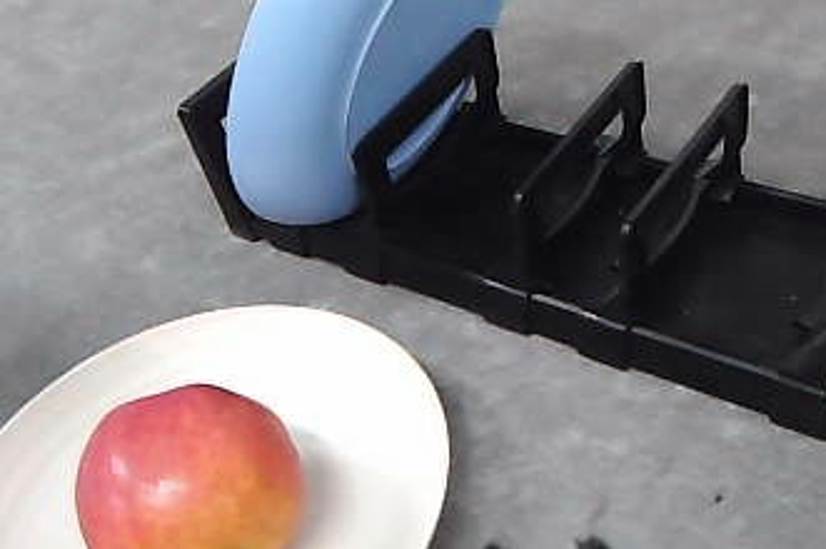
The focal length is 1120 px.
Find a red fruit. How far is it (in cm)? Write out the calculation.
Location: (188, 477)
Opposite edges: (77, 474), (301, 510)
Apparent size = √((301 - 77)² + (510 - 474)²) = 227 px
Physical size ≈ 7.9 cm
Depth = focal length · physical size / apparent size = 1120 · 7.9 / 227 = 39.0 cm
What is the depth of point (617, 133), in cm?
58.7
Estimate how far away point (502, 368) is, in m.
0.498
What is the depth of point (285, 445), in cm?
42.0
